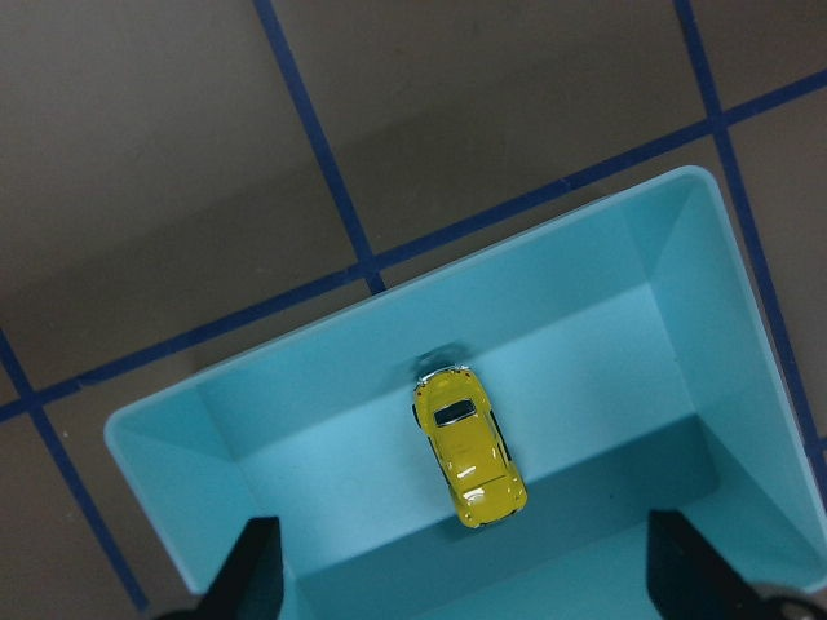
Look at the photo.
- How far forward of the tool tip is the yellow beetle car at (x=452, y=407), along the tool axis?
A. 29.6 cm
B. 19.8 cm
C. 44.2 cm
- B
